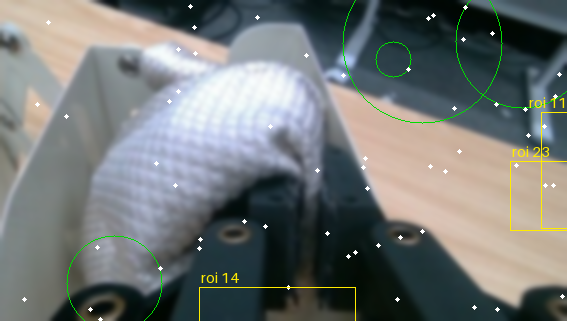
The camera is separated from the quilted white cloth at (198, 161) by 8.4 centimetres.
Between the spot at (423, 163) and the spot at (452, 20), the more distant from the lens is the spot at (452, 20).
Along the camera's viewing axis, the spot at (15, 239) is 10.9 centimetres out.
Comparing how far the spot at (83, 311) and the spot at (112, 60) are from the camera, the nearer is the spot at (83, 311).
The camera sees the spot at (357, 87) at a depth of 145.9 centimetres.
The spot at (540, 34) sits 170.0 centimetres from the camera.
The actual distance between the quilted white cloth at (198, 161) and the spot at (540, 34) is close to 202.8 centimetres.
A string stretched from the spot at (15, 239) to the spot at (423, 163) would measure 31.4 centimetres.
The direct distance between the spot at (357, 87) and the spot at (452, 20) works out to 76.8 centimetres.
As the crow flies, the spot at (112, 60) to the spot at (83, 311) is 11.6 centimetres.
